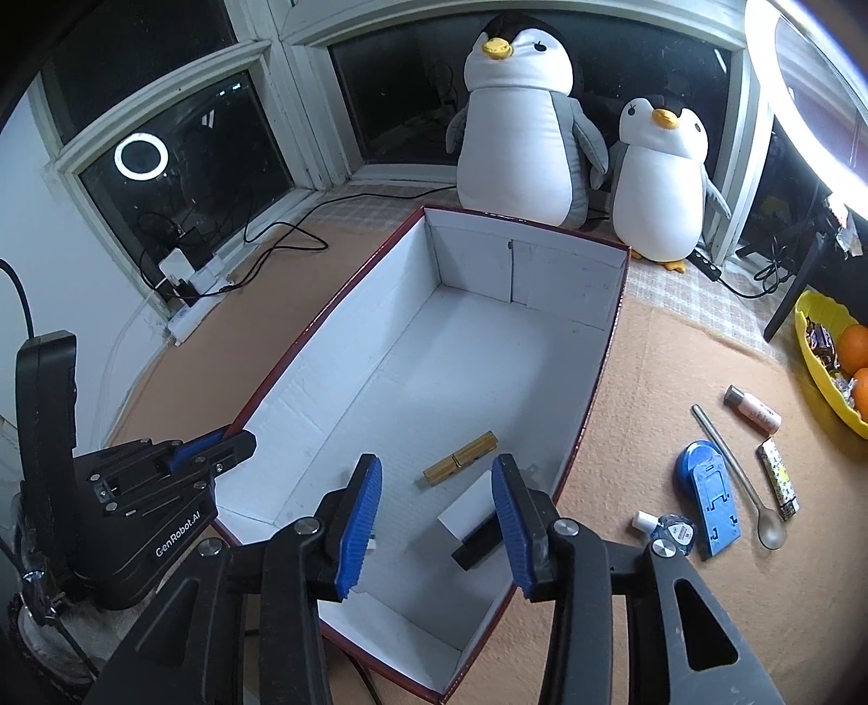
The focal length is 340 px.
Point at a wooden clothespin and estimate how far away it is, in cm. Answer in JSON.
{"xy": [461, 459], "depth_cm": 24.1}
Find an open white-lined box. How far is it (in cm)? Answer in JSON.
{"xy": [413, 347], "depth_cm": 31.9}
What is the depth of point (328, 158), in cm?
54.2
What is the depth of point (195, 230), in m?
0.388
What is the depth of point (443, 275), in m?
0.349
